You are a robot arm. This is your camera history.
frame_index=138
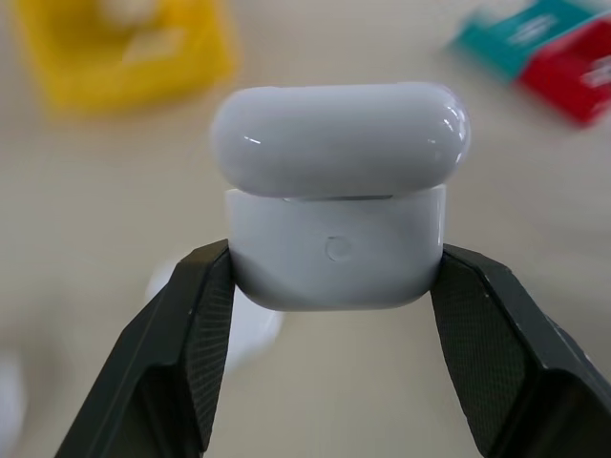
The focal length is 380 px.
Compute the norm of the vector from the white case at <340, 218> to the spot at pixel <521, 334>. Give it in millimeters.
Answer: 40
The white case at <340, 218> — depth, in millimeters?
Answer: 83
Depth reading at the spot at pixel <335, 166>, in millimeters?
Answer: 73
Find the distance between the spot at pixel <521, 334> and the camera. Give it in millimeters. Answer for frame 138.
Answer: 61
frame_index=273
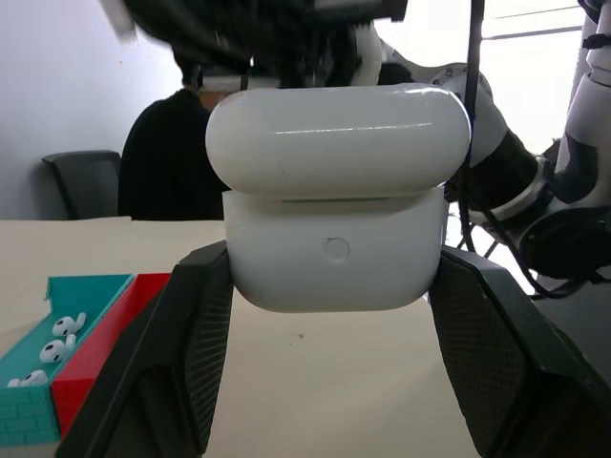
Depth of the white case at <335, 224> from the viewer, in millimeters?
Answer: 82
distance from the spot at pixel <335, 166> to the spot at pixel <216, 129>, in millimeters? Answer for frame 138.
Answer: 25
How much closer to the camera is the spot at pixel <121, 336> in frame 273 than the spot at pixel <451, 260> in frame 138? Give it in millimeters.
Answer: 22
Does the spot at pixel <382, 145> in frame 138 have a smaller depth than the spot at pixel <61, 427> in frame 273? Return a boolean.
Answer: True
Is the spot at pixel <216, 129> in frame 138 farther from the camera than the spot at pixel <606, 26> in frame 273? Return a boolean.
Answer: False
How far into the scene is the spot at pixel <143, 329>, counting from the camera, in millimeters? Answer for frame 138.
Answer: 64
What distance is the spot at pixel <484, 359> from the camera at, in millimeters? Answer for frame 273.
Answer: 68
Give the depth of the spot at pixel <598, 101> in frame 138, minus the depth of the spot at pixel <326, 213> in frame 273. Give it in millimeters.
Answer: 231
